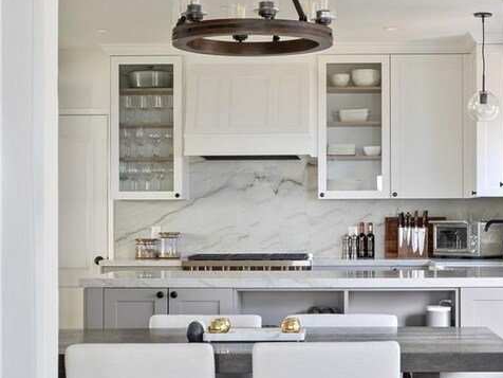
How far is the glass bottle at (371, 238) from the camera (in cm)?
743.4
